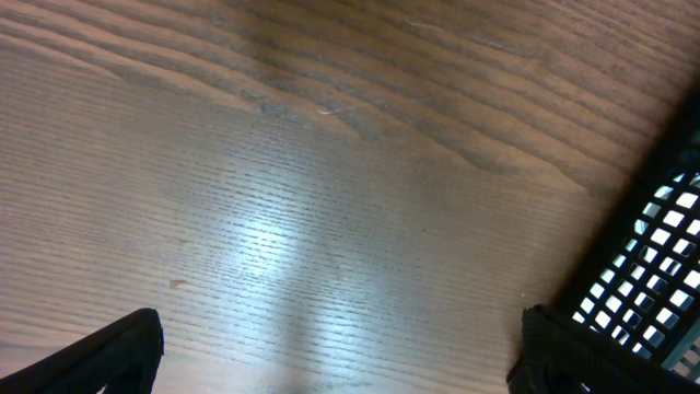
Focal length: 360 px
How distant is the spot at (553, 188) from the spot at (317, 80)?
a: 8.0 centimetres b: 36.2 centimetres c: 17.0 centimetres
Answer:
c
please estimate depth for the spot at (581, 354)
a: 39.9 centimetres b: 12.7 centimetres c: 22.5 centimetres d: 7.2 centimetres
Answer:
d
Could you estimate how far the spot at (378, 167) is from the camera?
a: 12.1 centimetres b: 22.1 centimetres
Answer:
b
What distance is the spot at (535, 112) from the camera at?
a: 21.9 centimetres b: 15.5 centimetres
Answer:
a
Work out which of the spot at (317, 80) and the spot at (555, 190) is closer to the camera.
a: the spot at (555, 190) b: the spot at (317, 80)
Answer:
b
In this picture, how far from the camera is the spot at (571, 222)?
a: 8.5 centimetres b: 41.8 centimetres c: 14.5 centimetres d: 24.6 centimetres
Answer:
d
